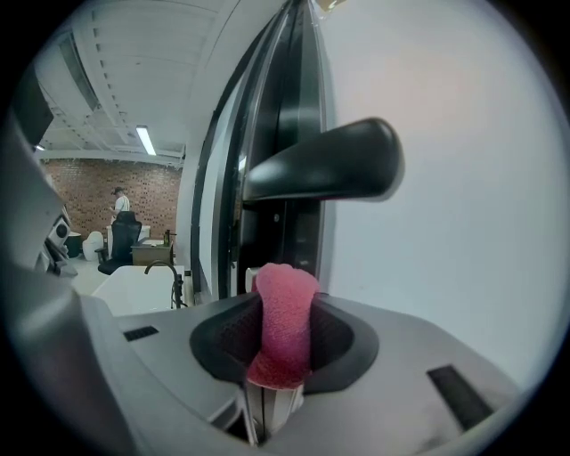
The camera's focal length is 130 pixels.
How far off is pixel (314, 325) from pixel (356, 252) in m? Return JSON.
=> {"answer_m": 0.064}
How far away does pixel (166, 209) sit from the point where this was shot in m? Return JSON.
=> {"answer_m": 3.030}
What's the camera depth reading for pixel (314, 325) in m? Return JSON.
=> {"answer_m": 0.085}
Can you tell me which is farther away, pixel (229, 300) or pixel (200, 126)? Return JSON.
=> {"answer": "pixel (200, 126)"}
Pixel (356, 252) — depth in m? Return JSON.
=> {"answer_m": 0.099}
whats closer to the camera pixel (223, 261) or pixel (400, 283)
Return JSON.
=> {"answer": "pixel (400, 283)"}
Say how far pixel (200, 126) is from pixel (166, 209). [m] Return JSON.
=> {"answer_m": 2.499}
